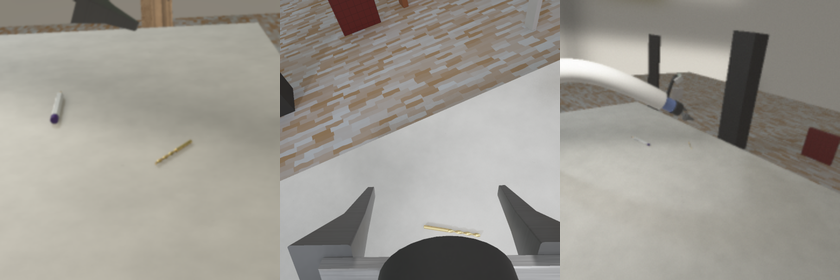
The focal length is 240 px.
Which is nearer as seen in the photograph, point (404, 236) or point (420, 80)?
point (404, 236)

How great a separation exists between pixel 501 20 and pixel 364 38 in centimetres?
101.5

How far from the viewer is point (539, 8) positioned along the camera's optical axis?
1431 mm

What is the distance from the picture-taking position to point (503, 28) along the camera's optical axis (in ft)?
5.29

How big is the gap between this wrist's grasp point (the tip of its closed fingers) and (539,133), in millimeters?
238

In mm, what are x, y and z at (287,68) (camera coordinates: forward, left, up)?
(1804, 1000, 537)

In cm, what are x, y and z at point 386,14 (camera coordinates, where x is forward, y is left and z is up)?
(202.1, 28.5, 105.8)

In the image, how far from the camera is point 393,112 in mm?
1338

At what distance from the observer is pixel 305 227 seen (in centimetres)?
31.0

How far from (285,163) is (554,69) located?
4.250 feet

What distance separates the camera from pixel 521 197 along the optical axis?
283 millimetres

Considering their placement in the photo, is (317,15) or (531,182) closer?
(531,182)

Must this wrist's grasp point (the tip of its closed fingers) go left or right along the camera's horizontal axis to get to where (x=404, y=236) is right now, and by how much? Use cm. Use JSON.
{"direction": "left", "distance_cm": 2.8}

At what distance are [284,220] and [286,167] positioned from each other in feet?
3.47

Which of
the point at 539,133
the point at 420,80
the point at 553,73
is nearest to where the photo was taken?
the point at 539,133

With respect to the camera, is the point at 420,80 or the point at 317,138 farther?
the point at 420,80

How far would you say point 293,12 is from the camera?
7.844 ft

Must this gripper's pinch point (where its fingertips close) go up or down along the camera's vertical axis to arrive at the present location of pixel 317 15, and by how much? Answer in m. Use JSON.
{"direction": "up", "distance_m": 1.200}

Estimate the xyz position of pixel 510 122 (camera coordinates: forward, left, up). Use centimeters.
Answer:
(34.8, -13.2, 2.5)

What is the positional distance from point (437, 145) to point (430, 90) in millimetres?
1085

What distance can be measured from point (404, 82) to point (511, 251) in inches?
52.10

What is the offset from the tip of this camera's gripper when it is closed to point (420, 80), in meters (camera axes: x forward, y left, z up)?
(1.306, 0.006, 0.396)

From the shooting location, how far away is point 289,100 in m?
1.48

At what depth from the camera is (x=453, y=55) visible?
1.54 metres

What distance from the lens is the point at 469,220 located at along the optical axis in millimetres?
278

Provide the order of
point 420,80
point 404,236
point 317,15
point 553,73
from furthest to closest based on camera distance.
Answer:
point 317,15
point 420,80
point 553,73
point 404,236

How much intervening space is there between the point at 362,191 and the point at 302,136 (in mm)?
1190
